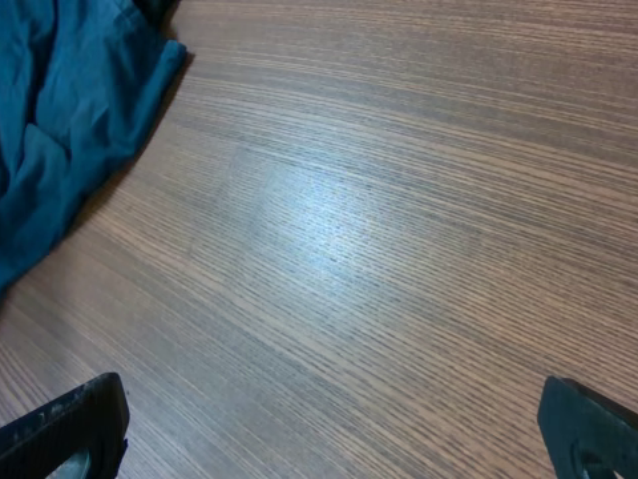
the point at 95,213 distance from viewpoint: 35.1 cm
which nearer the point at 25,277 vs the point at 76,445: the point at 76,445
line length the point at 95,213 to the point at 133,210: 4.4 cm
